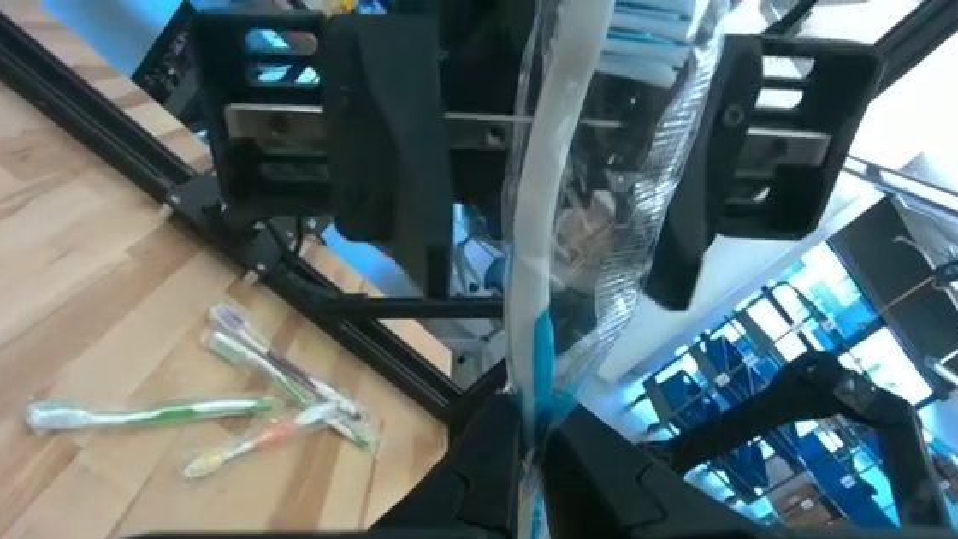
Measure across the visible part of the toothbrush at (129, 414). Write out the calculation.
True size ≈ 17.7 cm
Edge pixels: (26, 416), (265, 412)
Size in the image = sqrt((265 - 26)^2 + (416 - 412)^2) = 239 px
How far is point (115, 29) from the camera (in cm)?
252.2
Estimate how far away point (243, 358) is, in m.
0.52
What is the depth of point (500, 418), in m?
0.09
